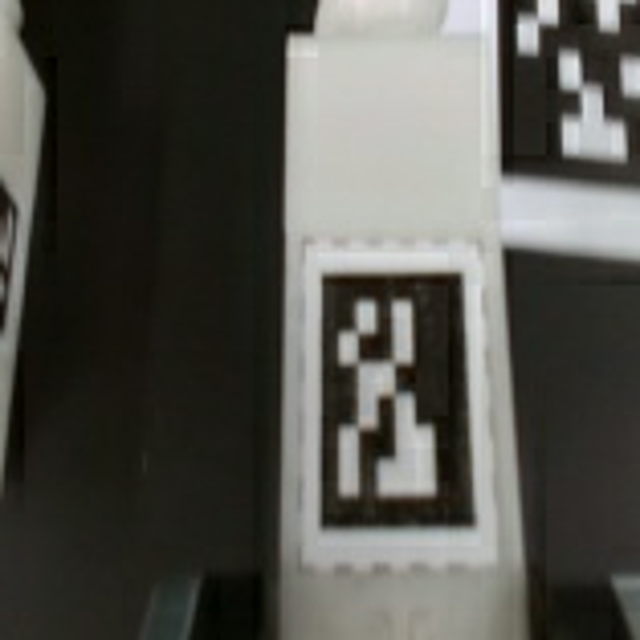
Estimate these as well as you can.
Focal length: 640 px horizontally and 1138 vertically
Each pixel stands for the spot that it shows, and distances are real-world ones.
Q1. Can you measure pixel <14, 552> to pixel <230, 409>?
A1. 5.4 centimetres

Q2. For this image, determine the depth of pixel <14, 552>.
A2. 16.1 centimetres

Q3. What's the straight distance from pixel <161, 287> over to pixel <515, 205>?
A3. 9.7 centimetres

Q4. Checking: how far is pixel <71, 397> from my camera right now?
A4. 16.7 centimetres

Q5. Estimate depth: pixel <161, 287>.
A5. 17.2 centimetres

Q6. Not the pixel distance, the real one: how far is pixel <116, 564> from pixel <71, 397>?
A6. 2.7 centimetres

